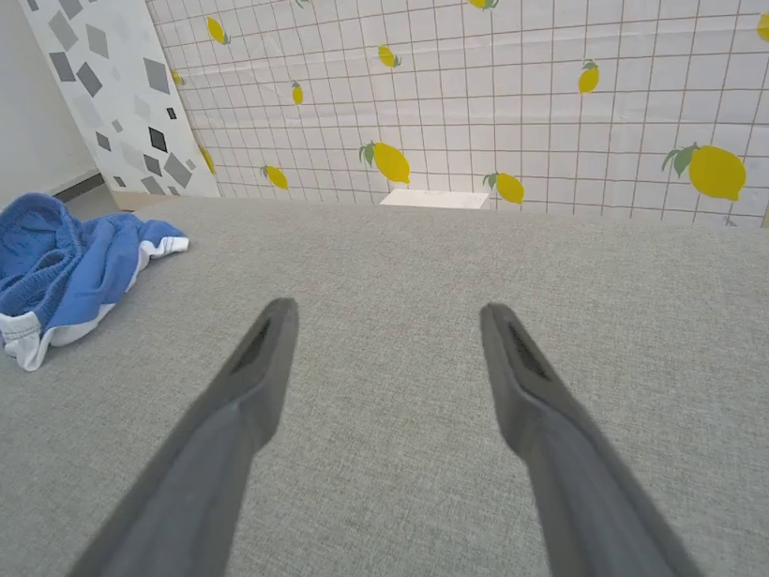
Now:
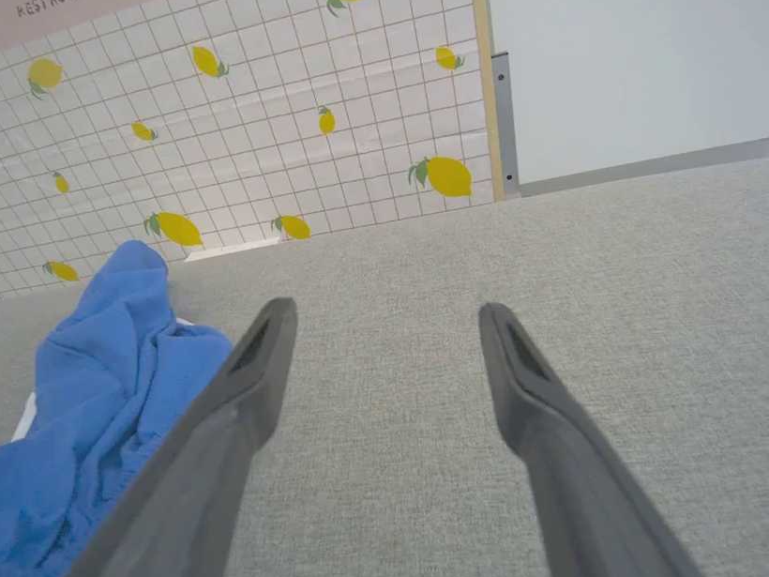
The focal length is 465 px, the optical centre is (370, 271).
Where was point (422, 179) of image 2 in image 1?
[680, 168]
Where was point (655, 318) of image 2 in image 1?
out of view
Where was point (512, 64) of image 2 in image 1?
out of view
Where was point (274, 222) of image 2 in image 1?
[487, 178]
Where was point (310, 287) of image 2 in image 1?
[626, 279]
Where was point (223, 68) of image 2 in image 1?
[492, 1]
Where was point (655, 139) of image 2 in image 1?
out of view
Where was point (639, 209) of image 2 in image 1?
out of view
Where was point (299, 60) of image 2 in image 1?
[581, 3]
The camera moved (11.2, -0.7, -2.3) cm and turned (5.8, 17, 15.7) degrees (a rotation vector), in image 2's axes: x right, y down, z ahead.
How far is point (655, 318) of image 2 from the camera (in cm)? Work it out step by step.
In image 1: out of view, so can't triangulate
Depth ~ 23.8 cm
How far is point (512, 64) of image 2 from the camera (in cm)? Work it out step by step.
In image 1: out of view, so can't triangulate
Depth ~ 95.0 cm
